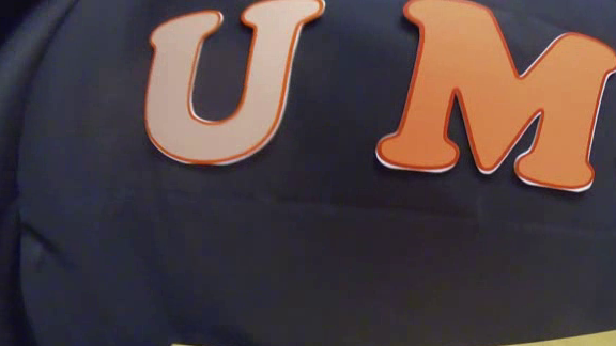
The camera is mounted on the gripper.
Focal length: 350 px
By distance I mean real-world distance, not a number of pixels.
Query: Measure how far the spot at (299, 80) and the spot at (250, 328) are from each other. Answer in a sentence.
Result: From the spot at (299, 80) to the spot at (250, 328) it is 0.484 m.
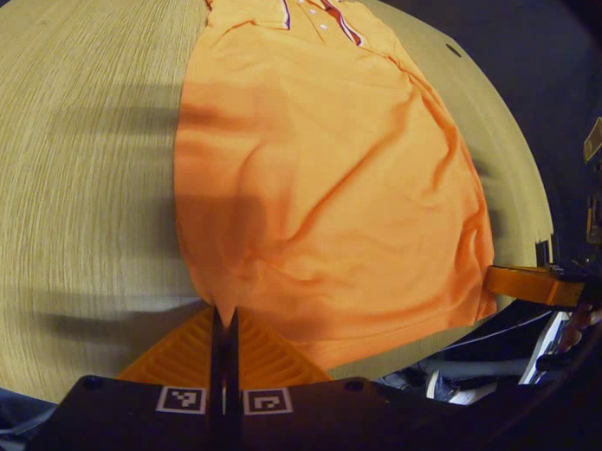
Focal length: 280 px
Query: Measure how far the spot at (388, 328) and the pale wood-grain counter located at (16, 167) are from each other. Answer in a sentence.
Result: From the spot at (388, 328) to the pale wood-grain counter located at (16, 167) it is 0.298 m.
